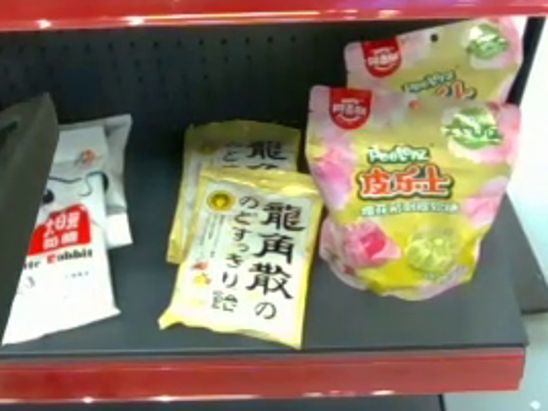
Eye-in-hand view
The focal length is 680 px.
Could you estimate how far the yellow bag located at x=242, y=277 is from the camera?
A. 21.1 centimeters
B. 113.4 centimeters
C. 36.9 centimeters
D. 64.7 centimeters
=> D
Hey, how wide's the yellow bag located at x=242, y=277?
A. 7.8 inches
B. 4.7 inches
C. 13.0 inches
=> B
